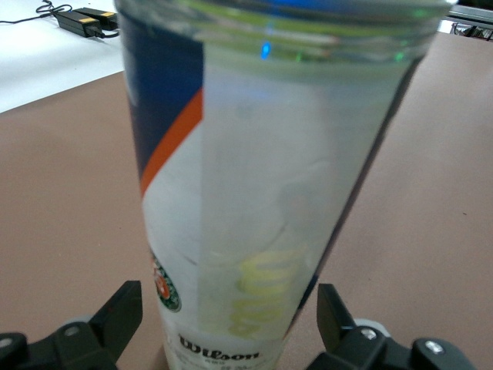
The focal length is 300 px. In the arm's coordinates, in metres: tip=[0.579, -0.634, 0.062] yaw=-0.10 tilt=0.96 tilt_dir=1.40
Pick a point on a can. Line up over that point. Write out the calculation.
Can: pixel (266, 290)
Spot straight below the gripper: (227, 346)
Offset right in the image ≈ 0.012 m
Offset up in the image ≈ -0.027 m, ignoring height (the point only appears above the landing spot because of the viewpoint)
Image right, in the arm's axes = (cos(yaw), sin(yaw)) = (cos(-0.10), sin(-0.10)) = (0.995, -0.100)
Image up, in the arm's axes = (-sin(yaw), cos(yaw)) = (0.100, 0.995)
Move = offset right * image right + offset up * image up = 0.012 * (0.995, -0.100) + (-0.027) * (0.100, 0.995) = (0.009, -0.028) m
New position = tip + move = (0.579, -0.634) + (0.009, -0.028) = (0.588, -0.662) m
Length of the move = sqrt(0.009^2 + (-0.028)^2) = 0.029 m
Lined up before the move (within 0.02 m)? 0.029 >= 0.02, so no
